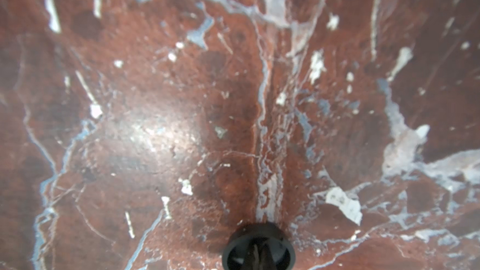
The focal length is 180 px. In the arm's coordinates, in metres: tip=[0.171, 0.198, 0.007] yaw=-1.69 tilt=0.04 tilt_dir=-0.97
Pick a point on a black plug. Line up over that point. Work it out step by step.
Black plug: at (233, 248)
Going straight down, the gripper lands at: (257, 247)
Offset right in the image ≈ -0.012 m
Offset up in the image ≈ 0.009 m
Image right, in the arm's axes = (cos(yaw), sin(yaw)) = (cos(-1.69), sin(-1.69)) = (-0.119, -0.993)
Image up, in the arm's axes = (-sin(yaw), cos(yaw)) = (0.993, -0.119)
Move = offset right × image right + offset up × image up = -0.012 × (-0.119, -0.993) + 0.009 × (0.993, -0.119) = (0.010, 0.011) m
New position = tip + move = (0.171, 0.198) + (0.010, 0.011) = (0.181, 0.209) m
Length of the move = √(0.010² + 0.011²) = 0.015 m
Lined up before the move (within 0.02 m)? 0.015 < 0.02, so yes
